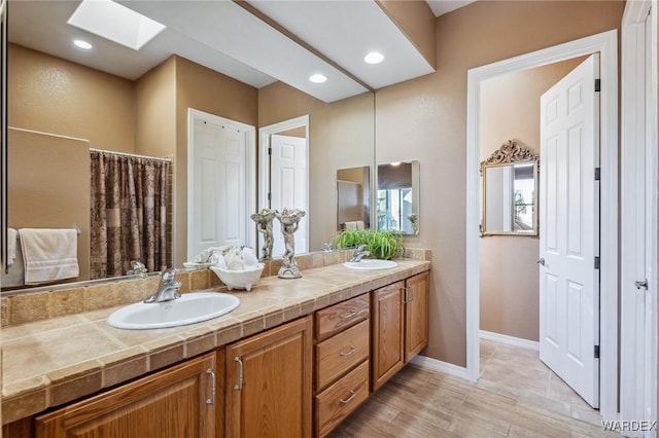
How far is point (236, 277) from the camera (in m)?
1.52
